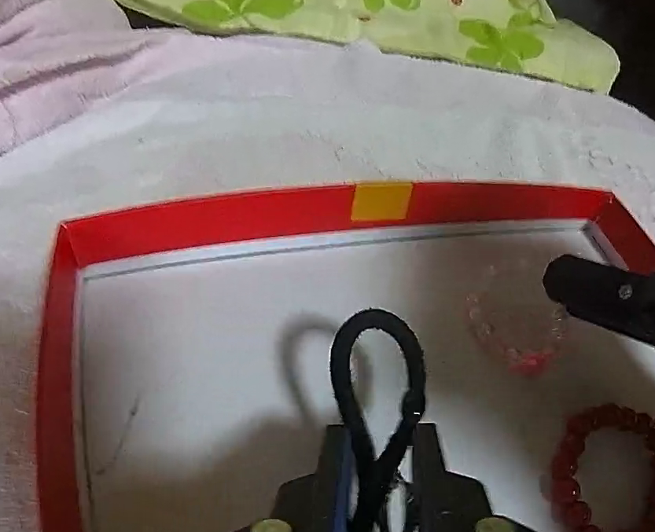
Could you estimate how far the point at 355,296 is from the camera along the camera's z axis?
0.183m

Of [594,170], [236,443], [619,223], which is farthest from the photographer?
[594,170]

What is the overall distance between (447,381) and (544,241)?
0.350ft

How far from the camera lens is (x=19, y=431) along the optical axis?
13.3cm

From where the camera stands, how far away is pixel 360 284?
18.7 cm

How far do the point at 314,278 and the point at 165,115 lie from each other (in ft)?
0.543

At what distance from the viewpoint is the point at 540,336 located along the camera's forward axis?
18.5 centimetres

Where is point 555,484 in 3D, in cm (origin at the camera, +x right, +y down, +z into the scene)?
(7.6, 7.3, 13.7)

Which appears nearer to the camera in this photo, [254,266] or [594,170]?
[254,266]

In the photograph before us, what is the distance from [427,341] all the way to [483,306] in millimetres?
34

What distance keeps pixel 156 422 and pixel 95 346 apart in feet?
0.119

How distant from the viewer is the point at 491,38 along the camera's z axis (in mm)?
433

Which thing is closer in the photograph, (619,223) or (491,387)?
(491,387)

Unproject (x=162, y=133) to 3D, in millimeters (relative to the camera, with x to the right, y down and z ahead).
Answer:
(-97, -78, 265)

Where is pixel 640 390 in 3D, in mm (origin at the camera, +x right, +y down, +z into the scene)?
(137, 53, 175)

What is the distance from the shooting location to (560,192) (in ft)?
0.730

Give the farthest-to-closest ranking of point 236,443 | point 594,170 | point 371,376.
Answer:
point 594,170 → point 371,376 → point 236,443

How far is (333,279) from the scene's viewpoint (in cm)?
18.6

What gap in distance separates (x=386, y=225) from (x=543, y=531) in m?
0.136

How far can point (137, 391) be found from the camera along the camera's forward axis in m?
0.145

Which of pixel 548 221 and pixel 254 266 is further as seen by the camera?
pixel 548 221

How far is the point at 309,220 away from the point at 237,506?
110 mm

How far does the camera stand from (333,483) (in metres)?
0.087
